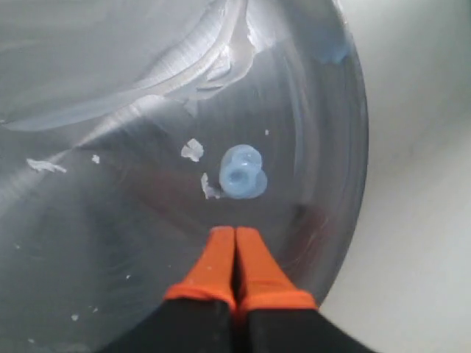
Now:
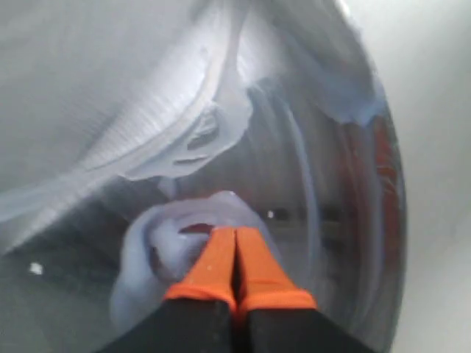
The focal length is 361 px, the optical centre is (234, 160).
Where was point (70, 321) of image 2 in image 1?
[121, 200]
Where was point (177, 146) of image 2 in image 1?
[200, 79]
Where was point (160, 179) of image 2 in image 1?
[187, 101]
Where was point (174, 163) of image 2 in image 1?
[197, 90]
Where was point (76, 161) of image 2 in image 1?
[129, 83]
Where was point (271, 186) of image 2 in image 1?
[269, 113]
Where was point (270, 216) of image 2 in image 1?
[266, 134]
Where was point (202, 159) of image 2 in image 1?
[217, 87]
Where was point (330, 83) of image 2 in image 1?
[315, 34]
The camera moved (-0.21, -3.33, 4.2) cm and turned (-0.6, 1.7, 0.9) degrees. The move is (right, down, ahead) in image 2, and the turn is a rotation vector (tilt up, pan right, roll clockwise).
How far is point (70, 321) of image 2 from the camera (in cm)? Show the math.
Match in image 1: (121, 200)
Lens distortion: small
Corrected for the turn = (121, 200) rotated by (0.6, -1.7, -0.9) degrees = (110, 198)
Shift in y = 198 - 321 = -123 px
Pixels from centre = 198 - 160 = 38 px
Depth = (focal length × move down - pixels from centre × move ahead) / shift = (361 × (-3.33) - 38 × 4.2) / (-123) = (-1202.13 - 159.6) / (-123) = -1361.73 / (-123) = 11.1 cm
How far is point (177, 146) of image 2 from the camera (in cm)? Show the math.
Match in image 1: (200, 79)
Lens distortion: small
Corrected for the turn = (200, 79) rotated by (0.6, -1.7, -0.9) degrees = (188, 75)
Shift in y = 75 - 146 = -71 px
Pixels from centre = 75 - 160 = -85 px
Depth = (focal length × move down - pixels from centre × move ahead) / shift = (361 × (-3.33) - (-85) × 4.2) / (-71) = (-1202.13 - (-357)) / (-71) = -845.13 / (-71) = 11.9 cm
